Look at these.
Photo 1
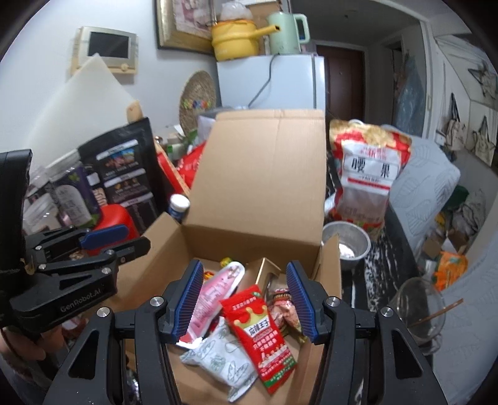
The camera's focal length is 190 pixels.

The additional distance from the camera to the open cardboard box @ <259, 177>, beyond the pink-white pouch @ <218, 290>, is 5 centimeters.
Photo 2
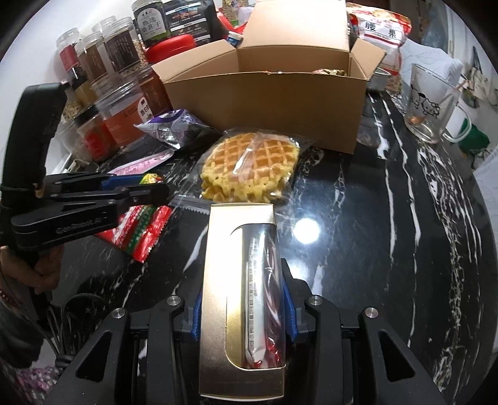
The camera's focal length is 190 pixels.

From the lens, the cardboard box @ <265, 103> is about 17 centimeters away.
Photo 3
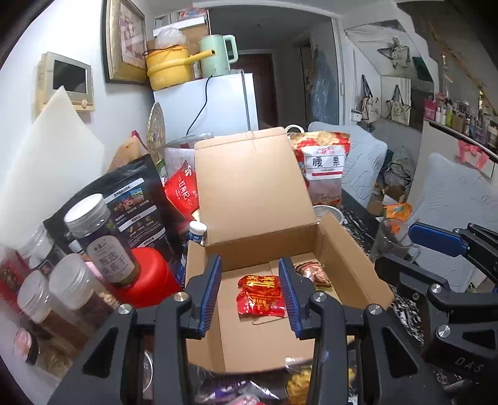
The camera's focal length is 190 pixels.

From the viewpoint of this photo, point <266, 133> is 44 centimeters away.
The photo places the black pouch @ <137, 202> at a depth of 29 centimeters.
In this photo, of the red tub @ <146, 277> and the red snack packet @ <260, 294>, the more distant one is the red snack packet.
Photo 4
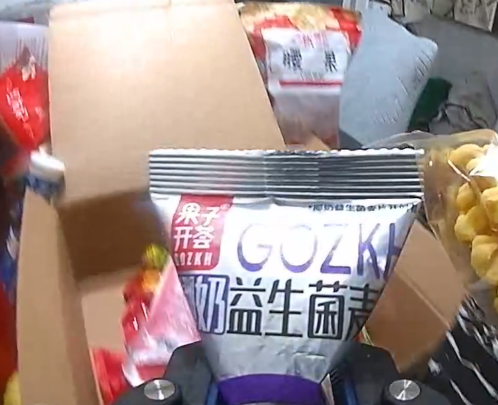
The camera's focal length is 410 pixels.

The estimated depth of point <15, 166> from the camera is 33 centimeters.
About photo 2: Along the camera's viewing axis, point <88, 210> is 9 centimeters out.
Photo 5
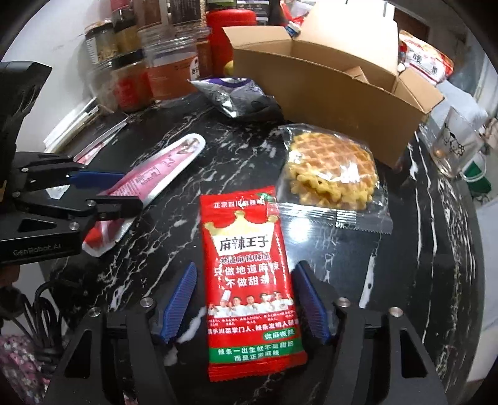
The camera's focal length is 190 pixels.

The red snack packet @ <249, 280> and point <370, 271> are 9 centimeters apart.
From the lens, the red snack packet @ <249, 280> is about 11 centimeters away.
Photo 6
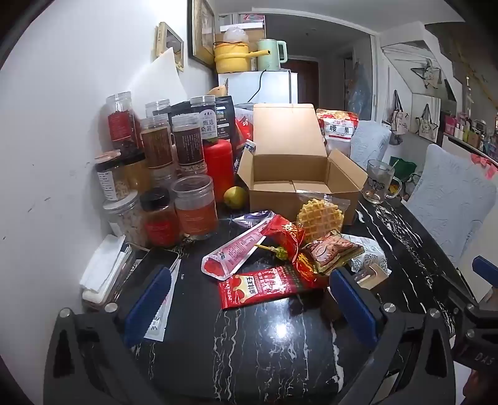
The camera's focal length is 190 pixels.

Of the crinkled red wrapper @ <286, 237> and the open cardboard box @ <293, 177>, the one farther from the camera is the open cardboard box.
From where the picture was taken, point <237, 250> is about 32 centimeters away.
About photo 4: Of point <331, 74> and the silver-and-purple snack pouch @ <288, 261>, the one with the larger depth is point <331, 74>.
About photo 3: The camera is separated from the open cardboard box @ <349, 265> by 28 centimeters.
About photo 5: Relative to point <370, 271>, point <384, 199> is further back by 3 centimeters.
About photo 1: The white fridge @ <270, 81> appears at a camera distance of 72 centimeters.
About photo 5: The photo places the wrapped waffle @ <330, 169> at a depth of 14 centimeters.
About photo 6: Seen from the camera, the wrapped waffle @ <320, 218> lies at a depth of 32 centimeters.
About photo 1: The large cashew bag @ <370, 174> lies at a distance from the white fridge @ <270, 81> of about 69 centimeters.
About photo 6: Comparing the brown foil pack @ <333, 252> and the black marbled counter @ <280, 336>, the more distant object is the brown foil pack.
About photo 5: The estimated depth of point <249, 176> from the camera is 17 centimeters.
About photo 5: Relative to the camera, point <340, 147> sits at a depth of 15 centimeters.
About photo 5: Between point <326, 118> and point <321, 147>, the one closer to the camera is point <321, 147>.
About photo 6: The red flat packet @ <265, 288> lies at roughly 26 centimeters from the camera.
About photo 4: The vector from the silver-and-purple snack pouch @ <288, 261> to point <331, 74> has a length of 48 centimeters.
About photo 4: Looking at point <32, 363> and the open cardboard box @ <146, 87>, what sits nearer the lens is point <32, 363>.
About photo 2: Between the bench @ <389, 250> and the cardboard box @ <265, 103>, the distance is 18 centimeters.
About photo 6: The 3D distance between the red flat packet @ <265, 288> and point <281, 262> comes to 7 centimeters.
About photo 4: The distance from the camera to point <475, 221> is 9 centimeters.
